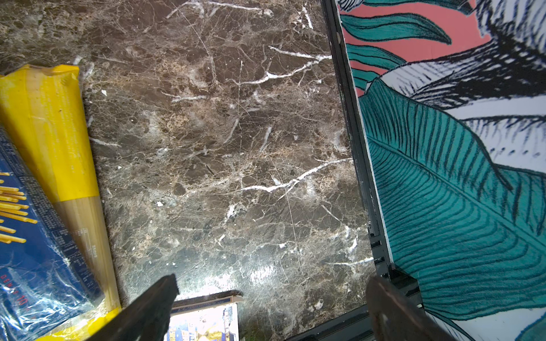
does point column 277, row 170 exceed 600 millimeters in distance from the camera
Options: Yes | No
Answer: No
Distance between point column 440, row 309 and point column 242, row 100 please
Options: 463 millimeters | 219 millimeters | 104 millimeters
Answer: 463 millimeters
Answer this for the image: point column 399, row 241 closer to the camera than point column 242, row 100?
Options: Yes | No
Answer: No
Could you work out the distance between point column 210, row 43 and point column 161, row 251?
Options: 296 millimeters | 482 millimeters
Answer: 296 millimeters
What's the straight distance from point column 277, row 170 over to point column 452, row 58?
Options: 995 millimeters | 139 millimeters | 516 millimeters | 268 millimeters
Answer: 268 millimeters
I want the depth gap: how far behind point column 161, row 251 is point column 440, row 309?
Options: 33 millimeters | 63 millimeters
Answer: 63 millimeters
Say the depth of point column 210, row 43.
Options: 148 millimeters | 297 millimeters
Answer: 297 millimeters
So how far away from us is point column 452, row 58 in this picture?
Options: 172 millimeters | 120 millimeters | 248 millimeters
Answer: 248 millimeters
